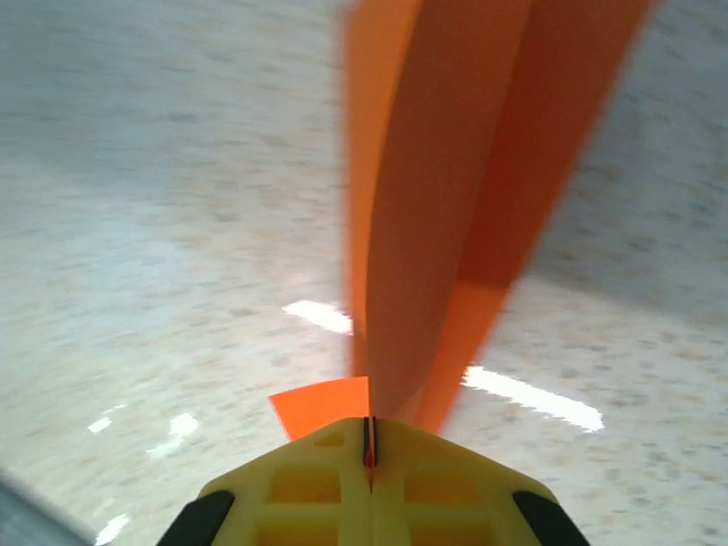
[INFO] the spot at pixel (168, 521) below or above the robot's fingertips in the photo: below
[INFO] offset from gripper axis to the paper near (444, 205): 2.1 centimetres to the right and 3.5 centimetres up
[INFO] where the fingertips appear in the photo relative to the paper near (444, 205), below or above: below
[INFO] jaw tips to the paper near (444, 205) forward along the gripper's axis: 5.4 centimetres
